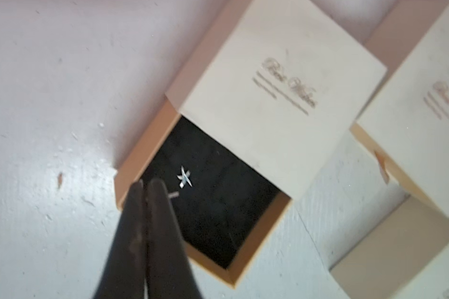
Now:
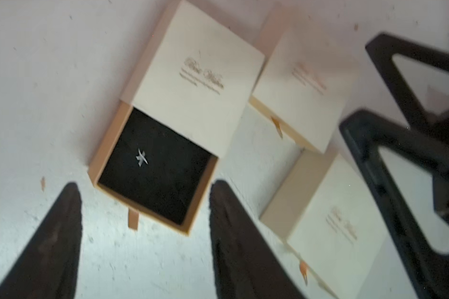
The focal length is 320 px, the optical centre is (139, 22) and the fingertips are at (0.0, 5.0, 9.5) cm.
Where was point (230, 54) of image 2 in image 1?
[333, 61]
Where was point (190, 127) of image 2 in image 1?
[257, 153]
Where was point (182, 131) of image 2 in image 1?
[244, 156]
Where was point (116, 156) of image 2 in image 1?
[153, 168]
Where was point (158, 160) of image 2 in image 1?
[206, 184]
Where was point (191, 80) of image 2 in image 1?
[269, 89]
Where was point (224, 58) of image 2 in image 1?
[322, 65]
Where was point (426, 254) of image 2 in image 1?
out of view
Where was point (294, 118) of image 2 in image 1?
[411, 160]
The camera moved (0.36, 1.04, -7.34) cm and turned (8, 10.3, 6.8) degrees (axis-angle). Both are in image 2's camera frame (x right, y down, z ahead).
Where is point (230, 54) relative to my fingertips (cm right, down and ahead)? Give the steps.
Same point in image 1: (333, 61)
Lens distortion: small
With the camera's turn undone = (333, 61) rotated by (-8, -10.3, -6.8) degrees = (270, 83)
Shift in x = 270 - 230 = 40 px
Pixels from centre = 270 - 139 = 131 px
Depth = (focal length × move right - pixels from centre × move ahead) / shift = (320 × 0.36 - 131 × (-7.34)) / 40 = (115.2 - (-961.54)) / 40 = 1076.74 / 40 = 26.9 cm
Right of the camera ≈ 7.6 cm
Down from the camera ≈ 2.5 cm
Offset = (right, down, depth) - fingertips = (7.6, 2.5, 26.9) - (0.0, 5.0, 9.5) = (7.6, -2.5, 17.4) cm
Is that point where the fingertips would close? no
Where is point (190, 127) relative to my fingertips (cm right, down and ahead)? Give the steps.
Same point in image 1: (257, 153)
Lens distortion: small
With the camera's turn undone = (257, 153) rotated by (-8, -10.3, -6.8) degrees = (218, 188)
Shift in y = 188 - 127 = 61 px
Pixels from centre = 188 - 22 = 166 px
Depth = (focal length × move down - pixels from centre × move ahead) / shift = (320 × 1.04 - 166 × (-7.34)) / 61 = (332.8 - (-1218.44)) / 61 = 1551.24 / 61 = 25.4 cm
Right of the camera ≈ 4.0 cm
Down from the camera ≈ 7.8 cm
Offset = (right, down, depth) - fingertips = (4.0, 7.8, 25.4) - (0.0, 5.0, 9.5) = (4.0, 2.8, 15.9) cm
Is that point where the fingertips would close? no
